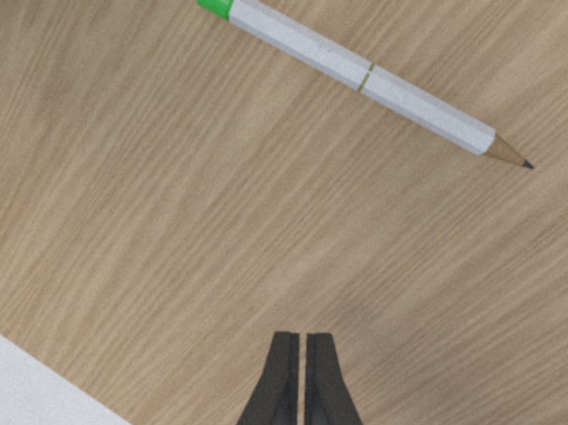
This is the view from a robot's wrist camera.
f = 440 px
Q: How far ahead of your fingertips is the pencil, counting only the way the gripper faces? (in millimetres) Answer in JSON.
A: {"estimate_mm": 46}
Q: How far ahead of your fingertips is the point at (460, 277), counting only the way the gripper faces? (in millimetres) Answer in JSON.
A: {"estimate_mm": 44}
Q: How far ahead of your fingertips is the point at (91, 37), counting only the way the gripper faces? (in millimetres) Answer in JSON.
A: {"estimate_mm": 66}
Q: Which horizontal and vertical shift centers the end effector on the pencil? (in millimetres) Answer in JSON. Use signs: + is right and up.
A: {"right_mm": 18, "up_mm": 74}
